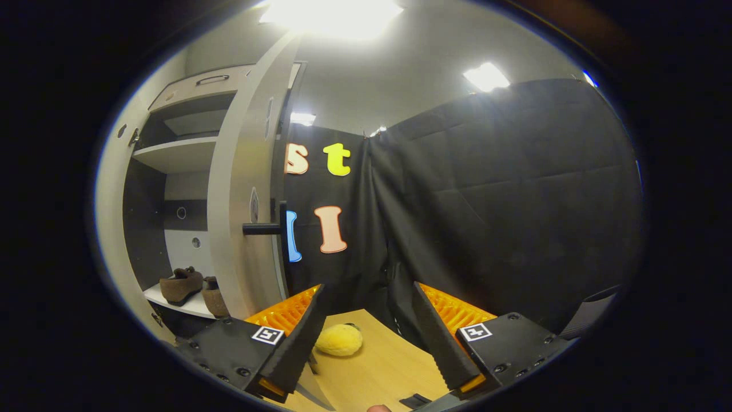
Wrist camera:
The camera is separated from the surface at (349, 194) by 48.9 in.
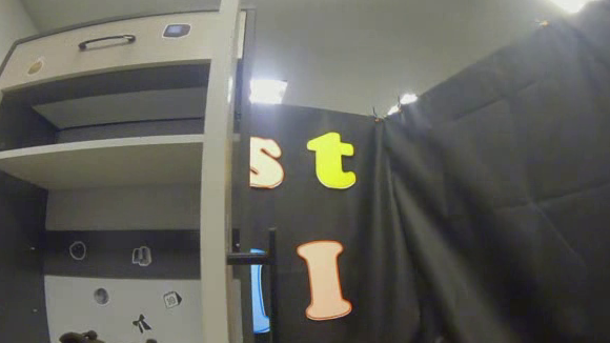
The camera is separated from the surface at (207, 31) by 22.2 in.
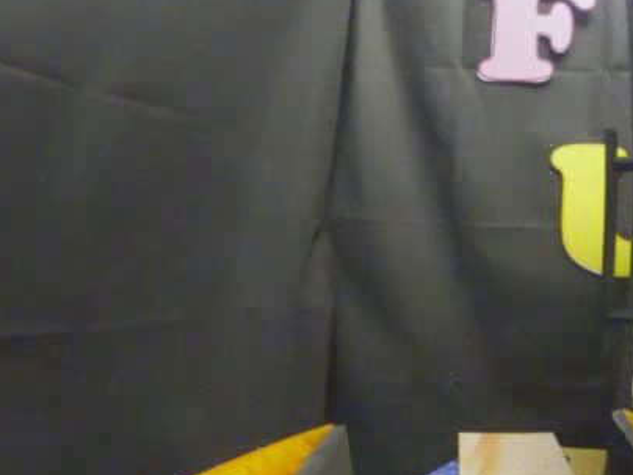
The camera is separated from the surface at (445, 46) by 44.1 in.
